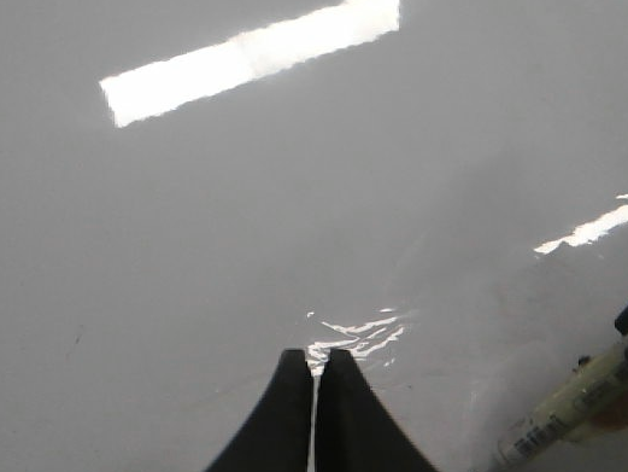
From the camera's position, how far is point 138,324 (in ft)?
0.888

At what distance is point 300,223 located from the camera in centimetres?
29.6

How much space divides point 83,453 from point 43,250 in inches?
3.57

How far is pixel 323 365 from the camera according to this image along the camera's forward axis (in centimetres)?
10.4

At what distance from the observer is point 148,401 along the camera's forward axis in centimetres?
26.2

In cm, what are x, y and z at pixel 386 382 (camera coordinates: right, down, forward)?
(3.4, 6.8, 28.1)

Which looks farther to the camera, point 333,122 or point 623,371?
point 333,122

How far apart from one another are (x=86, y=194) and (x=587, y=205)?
0.849 feet

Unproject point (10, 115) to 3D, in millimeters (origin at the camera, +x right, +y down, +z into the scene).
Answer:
(-147, -58, 289)

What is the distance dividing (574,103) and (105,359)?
0.283 meters

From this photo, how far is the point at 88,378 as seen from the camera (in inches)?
10.28

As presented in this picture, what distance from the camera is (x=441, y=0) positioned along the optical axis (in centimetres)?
34.9

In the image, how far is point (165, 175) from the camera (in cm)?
29.3

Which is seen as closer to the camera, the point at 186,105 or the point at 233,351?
the point at 233,351

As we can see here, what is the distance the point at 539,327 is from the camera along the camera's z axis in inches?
11.79

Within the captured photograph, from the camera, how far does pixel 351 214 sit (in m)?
0.301

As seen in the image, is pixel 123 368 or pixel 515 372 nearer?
pixel 123 368

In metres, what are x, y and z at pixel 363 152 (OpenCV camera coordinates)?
(0.026, -0.044, 0.312)

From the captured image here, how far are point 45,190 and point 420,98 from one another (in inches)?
7.80

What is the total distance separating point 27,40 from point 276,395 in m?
0.280

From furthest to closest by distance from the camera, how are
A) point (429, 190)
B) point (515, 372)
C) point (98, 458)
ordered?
point (429, 190) → point (515, 372) → point (98, 458)

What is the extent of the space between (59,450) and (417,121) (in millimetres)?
233

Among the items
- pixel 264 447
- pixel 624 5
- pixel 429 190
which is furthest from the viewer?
pixel 624 5
